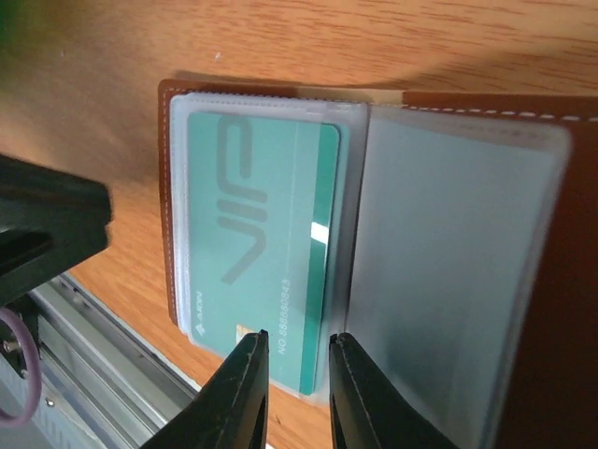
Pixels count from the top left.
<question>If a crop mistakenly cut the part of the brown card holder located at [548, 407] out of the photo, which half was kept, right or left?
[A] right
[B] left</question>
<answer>B</answer>
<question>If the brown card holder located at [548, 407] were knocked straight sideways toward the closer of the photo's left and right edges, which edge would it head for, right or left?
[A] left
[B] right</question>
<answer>B</answer>
